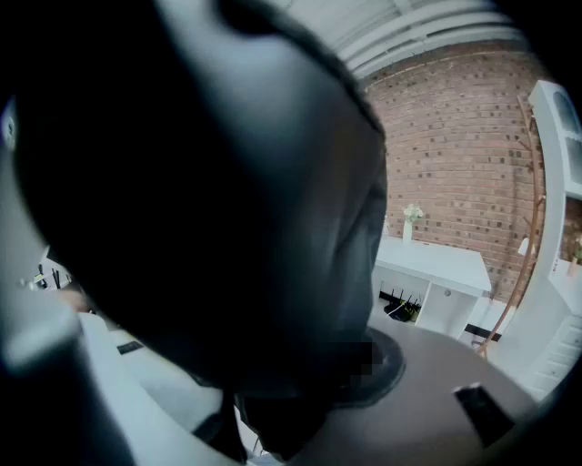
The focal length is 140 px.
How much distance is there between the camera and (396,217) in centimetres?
114.8

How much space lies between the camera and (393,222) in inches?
46.55

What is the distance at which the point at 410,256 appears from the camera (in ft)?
2.588

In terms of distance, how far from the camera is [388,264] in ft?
2.555

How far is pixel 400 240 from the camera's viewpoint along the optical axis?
1078 mm

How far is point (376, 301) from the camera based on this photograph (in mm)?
1278

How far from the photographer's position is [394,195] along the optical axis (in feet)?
3.655

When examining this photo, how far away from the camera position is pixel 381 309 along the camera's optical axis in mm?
1155

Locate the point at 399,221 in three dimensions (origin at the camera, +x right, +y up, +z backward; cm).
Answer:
(105.3, 14.9, -112.6)

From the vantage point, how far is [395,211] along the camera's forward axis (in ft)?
3.754
